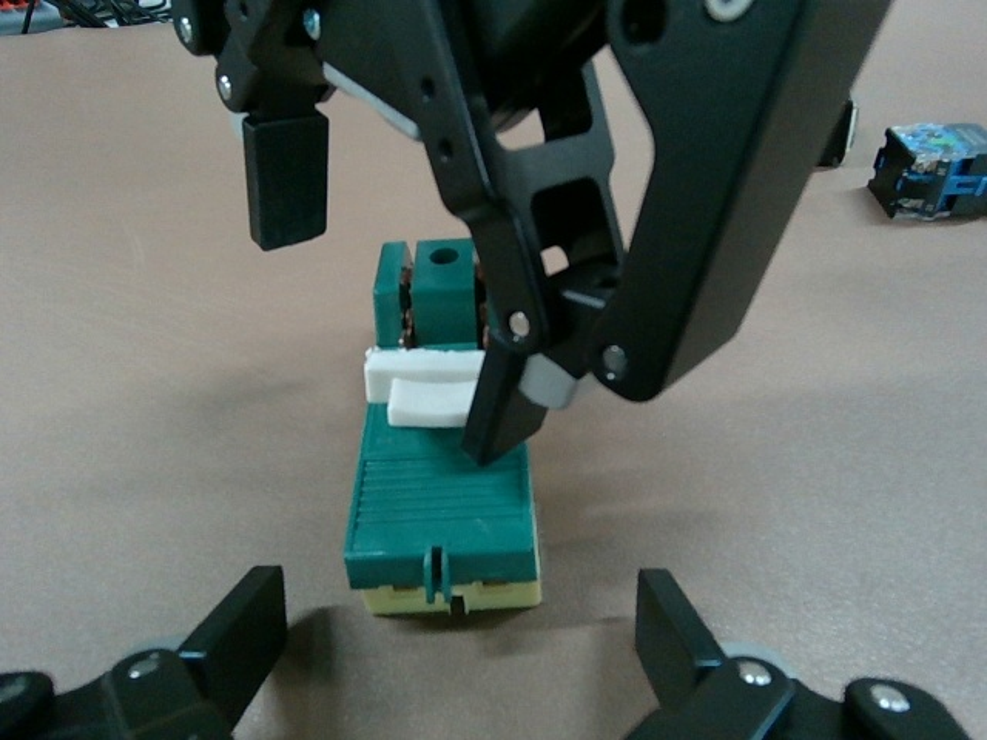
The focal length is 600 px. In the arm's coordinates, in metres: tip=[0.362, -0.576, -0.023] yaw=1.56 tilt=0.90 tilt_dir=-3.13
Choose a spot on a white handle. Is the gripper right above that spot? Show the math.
White handle: at (420, 387)
Where the gripper would land: (460, 602)
Gap right in the picture ≈ -0.005 m
Gap up in the picture ≈ 0.027 m
Picture right, in the arm's axes = (cos(yaw), sin(yaw)) = (cos(1.56), sin(1.56)) = (0.011, 1.000)
Picture up, in the arm's axes = (-sin(yaw), cos(yaw)) = (-1.000, 0.011)
Move = gap right × picture right + gap up × picture up = -0.005 × (0.011, 1.000) + 0.027 × (-1.000, 0.011) = (-0.027, -0.005) m
Target = tip + move = (0.362, -0.576) + (-0.027, -0.005) = (0.335, -0.581) m
Distance to move = √((-0.027)² + (-0.005)²) = 0.027 m
Lined up (within 0.02 m)? 0.027 ≥ 0.02, so no
